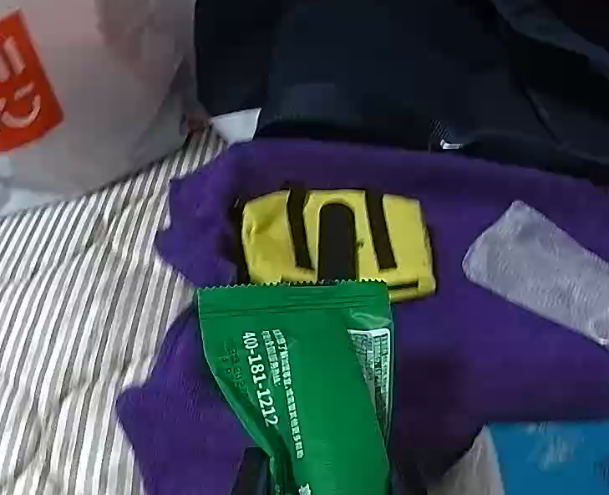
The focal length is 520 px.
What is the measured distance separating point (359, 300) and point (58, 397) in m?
0.18

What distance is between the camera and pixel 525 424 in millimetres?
172

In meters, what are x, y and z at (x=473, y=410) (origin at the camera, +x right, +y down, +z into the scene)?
(0.083, 0.078, 0.232)

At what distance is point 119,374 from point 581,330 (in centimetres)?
26.2

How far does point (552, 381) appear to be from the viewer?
0.810 feet

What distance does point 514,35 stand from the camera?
0.36 metres

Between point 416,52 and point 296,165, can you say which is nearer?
point 296,165

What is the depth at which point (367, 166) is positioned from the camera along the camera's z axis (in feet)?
1.11

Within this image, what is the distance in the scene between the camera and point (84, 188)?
0.35m

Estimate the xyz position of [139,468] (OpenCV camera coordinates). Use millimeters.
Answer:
(-74, 94, 202)

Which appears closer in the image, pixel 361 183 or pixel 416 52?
pixel 361 183

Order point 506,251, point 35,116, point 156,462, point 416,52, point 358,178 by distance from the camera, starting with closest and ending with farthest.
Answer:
point 156,462
point 35,116
point 506,251
point 358,178
point 416,52

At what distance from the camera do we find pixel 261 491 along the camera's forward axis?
0.312 feet

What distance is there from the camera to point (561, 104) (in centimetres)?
36.1

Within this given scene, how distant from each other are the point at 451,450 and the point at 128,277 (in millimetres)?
208

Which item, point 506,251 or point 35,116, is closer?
point 35,116

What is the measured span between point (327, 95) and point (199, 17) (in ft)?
0.41

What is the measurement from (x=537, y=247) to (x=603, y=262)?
2.14 inches

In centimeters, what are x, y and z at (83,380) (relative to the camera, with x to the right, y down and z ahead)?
(-11.5, 6.5, 24.1)

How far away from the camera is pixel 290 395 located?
118 mm

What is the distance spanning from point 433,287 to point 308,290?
158 millimetres

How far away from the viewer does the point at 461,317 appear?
0.28m

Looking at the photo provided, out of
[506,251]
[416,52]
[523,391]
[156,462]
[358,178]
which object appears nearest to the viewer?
[156,462]
